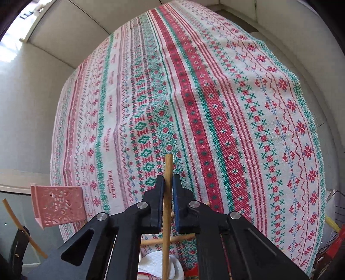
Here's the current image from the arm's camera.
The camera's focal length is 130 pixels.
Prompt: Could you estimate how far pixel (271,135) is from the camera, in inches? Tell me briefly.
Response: Pixel (271,135) appears at a camera distance of 4.1 inches.

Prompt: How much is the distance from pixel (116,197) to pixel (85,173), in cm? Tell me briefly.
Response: Going straight from pixel (116,197) to pixel (85,173) covers 8.9 centimeters.

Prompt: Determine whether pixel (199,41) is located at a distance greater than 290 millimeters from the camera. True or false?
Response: false

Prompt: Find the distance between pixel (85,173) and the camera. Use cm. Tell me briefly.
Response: In this image, the depth of pixel (85,173) is roughly 20.1 centimeters.

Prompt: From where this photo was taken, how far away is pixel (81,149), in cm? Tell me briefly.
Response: Relative to the camera, pixel (81,149) sits at a depth of 22.0 centimeters.

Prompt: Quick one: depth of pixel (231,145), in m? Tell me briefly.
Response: Along the camera's viewing axis, pixel (231,145) is 0.120 meters out.

